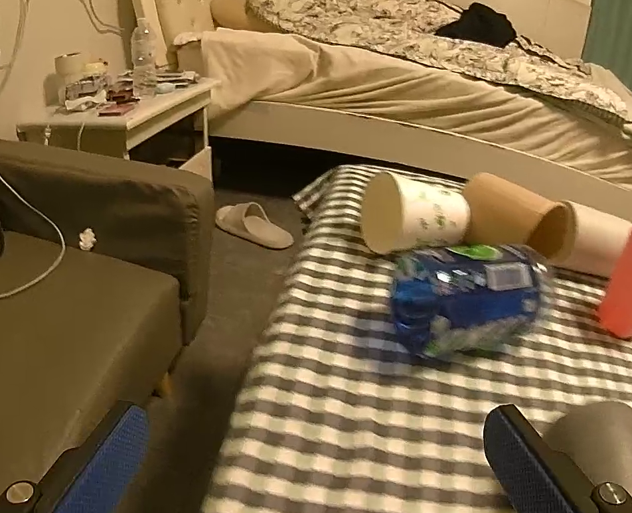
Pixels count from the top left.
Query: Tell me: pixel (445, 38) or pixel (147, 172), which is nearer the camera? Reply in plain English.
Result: The nearer one is pixel (147, 172).
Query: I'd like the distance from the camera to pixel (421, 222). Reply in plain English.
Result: I'd say 0.329 m.
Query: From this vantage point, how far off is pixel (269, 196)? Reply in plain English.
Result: Pixel (269, 196) sits about 1.493 m away.
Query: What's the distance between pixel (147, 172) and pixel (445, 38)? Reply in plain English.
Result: Somewhere around 1.133 m.
